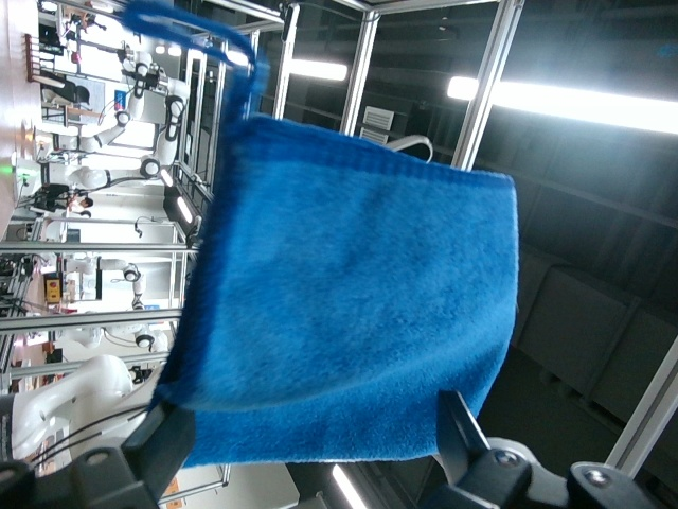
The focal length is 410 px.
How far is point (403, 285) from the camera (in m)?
0.147
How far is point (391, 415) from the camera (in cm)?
15.3
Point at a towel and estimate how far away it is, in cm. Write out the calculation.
Pixel: (354, 278)
Edges: (308, 460), (387, 150)
Size in pixels = √((387 − 308)² + (460 − 150)²) = 320 px
Real size ≈ 11.3 cm
Depth = focal length × real size ÷ size in pixels = 410 × 11.3 ÷ 320 = 14.5 cm
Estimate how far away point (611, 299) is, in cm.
199.3
